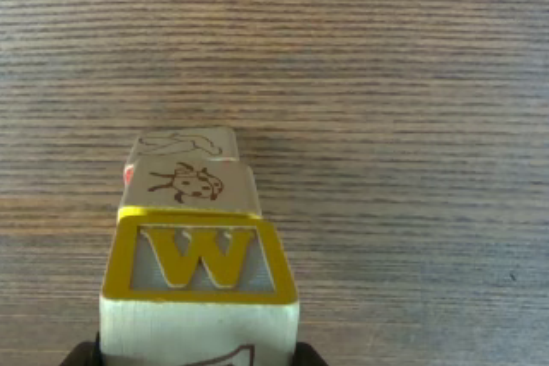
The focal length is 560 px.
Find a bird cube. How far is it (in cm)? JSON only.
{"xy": [199, 310], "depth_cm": 8.7}
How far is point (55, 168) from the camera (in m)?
0.175
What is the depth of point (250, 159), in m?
0.173
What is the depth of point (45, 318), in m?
0.194
